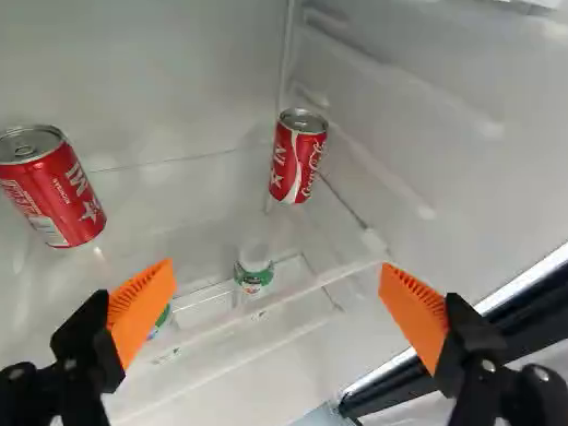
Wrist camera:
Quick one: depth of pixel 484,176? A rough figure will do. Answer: It's roughly 0.19m from the lens.
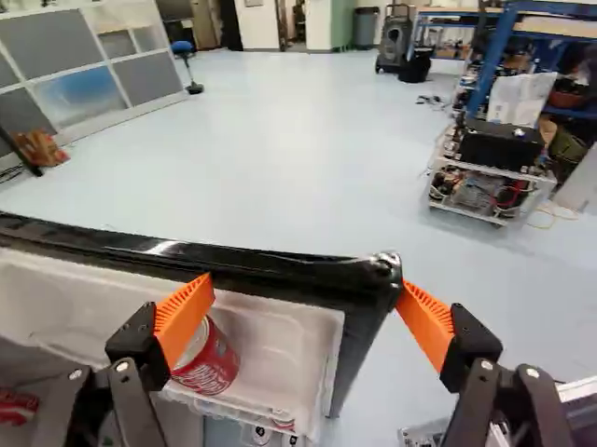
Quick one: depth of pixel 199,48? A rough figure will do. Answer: It's roughly 6.35m from the lens.
